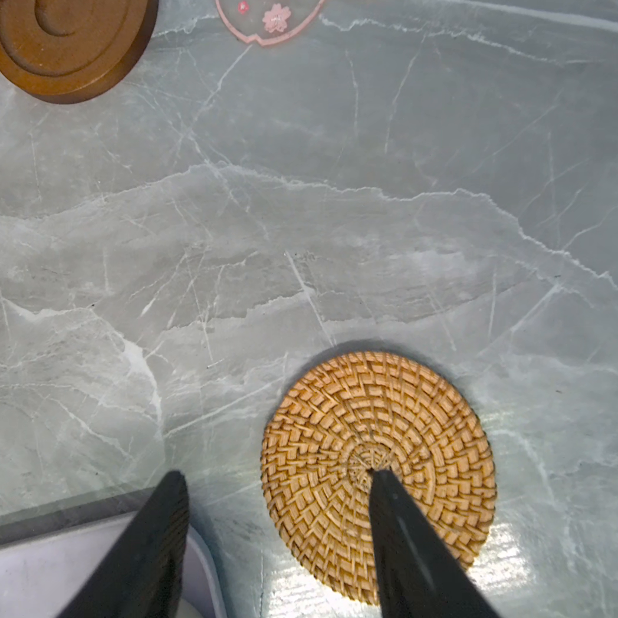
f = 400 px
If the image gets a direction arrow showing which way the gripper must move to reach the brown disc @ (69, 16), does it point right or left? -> left
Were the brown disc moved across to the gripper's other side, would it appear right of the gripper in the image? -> yes
